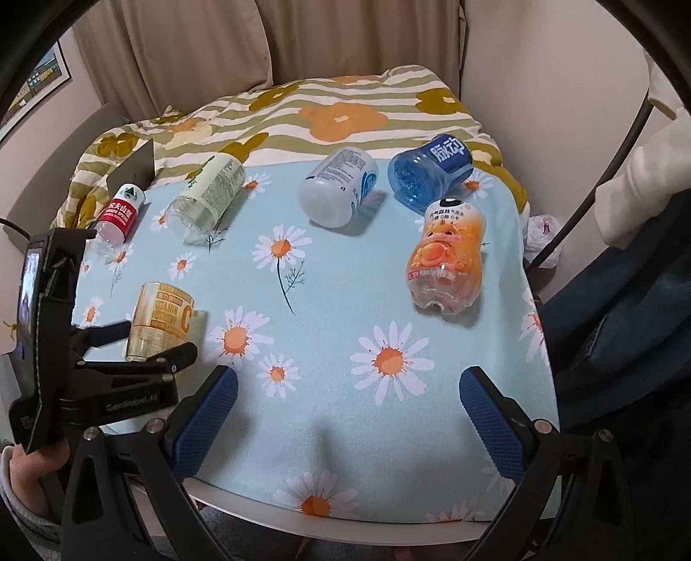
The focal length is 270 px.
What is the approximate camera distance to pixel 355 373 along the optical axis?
0.200m

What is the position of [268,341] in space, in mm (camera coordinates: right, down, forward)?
(-67, 40, 219)

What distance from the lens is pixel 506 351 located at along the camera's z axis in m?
0.177

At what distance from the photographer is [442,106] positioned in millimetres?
717

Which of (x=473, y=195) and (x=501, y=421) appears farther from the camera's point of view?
(x=473, y=195)

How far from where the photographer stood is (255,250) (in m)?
0.269

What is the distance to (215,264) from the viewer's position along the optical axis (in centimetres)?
26.7

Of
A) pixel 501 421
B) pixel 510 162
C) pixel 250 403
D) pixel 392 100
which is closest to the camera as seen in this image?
pixel 501 421

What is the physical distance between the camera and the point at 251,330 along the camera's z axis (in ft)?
0.738

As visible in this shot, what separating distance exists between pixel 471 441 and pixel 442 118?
2.893ft

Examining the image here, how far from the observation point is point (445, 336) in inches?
8.12

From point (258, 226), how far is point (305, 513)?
28.7cm

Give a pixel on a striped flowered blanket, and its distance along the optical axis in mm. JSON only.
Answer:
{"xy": [346, 112], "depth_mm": 760}

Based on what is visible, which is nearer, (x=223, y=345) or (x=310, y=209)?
(x=223, y=345)

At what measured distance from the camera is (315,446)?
17.4cm

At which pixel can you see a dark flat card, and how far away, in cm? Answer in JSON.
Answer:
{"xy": [134, 166], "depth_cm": 63.1}

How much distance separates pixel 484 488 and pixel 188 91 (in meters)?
1.976

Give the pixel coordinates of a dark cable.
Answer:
[607,175]

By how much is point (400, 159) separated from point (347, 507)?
0.313 meters

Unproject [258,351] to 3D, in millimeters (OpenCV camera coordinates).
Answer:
(-75, 49, 215)
